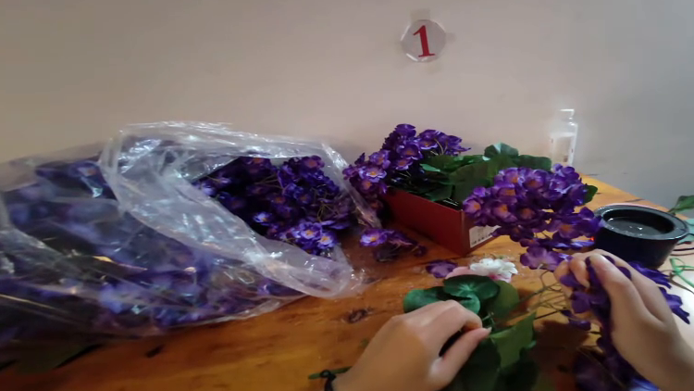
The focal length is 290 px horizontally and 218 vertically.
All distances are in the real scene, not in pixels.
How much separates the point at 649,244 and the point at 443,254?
0.301m

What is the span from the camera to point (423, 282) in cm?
42.1

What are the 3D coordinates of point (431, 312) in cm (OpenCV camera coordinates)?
(6.9, 12.7, 22.9)

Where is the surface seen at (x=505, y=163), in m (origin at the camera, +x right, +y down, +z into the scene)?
(0.248, -0.067, 0.414)

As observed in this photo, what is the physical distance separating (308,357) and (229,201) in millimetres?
406

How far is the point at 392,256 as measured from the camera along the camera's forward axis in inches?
19.72

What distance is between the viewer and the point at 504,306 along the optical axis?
0.874ft

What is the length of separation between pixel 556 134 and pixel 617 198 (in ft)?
0.898

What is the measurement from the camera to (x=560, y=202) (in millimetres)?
294

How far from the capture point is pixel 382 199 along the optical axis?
614 mm

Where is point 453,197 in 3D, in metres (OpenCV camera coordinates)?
(0.181, 0.004, 0.468)

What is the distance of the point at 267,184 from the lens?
0.637m

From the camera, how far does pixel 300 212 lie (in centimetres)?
63.2

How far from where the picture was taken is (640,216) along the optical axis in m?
0.356

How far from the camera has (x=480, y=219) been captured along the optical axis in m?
0.359

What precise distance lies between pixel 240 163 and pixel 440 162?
15.56 inches

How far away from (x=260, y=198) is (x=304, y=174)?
107mm

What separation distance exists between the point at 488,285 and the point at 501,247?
0.647 feet
